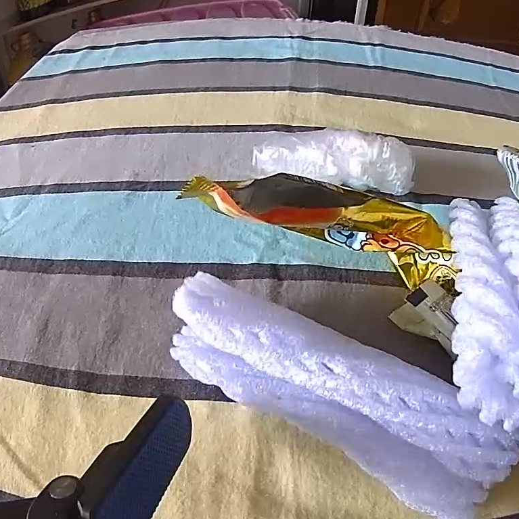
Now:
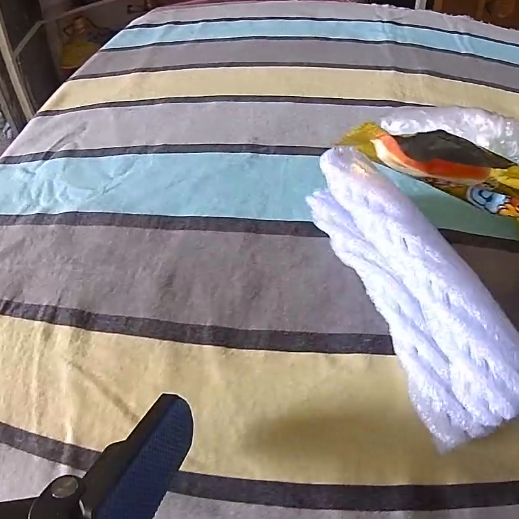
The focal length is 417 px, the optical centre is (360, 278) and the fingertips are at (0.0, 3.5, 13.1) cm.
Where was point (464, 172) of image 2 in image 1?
[310, 216]
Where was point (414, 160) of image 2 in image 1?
[251, 210]
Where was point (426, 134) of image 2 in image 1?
[271, 177]
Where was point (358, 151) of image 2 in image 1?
[201, 200]
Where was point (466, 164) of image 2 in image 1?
[311, 208]
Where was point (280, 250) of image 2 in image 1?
[141, 293]
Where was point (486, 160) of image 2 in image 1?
[339, 196]
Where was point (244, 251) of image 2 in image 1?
[110, 294]
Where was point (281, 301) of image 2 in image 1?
[137, 345]
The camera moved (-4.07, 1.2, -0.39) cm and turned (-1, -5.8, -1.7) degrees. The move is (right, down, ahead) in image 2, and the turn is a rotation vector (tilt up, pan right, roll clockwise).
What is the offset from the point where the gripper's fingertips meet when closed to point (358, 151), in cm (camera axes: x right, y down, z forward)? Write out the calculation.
In image 1: (201, 200)
Lens distortion: too large to triangulate
Depth by eye ≈ 14.9 cm
Right of the camera ≈ -0.1 cm
Down from the camera ≈ -4.7 cm
Offset = (right, down, depth) - fingertips = (-0.1, -4.7, 14.9) - (0.0, 3.5, 13.1) = (-0.1, -8.2, 1.8) cm
Would closing now pinch that exact spot? no
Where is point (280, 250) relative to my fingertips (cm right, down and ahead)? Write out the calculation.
In image 1: (141, 293)
Lens distortion: too large to triangulate
Depth by eye ≈ 16.3 cm
Right of the camera = (x - centre x) × depth / focal length = (280 - 360) × 16.3 / 417 = -3.1 cm
Down from the camera = (y - centre y) × depth / focal length = (250 - 278) × 16.3 / 417 = -1.1 cm
Offset = (right, down, depth) - fingertips = (-3.1, -1.1, 16.3) - (0.0, 3.5, 13.1) = (-3.1, -4.6, 3.2) cm
Would closing now pinch that exact spot? no
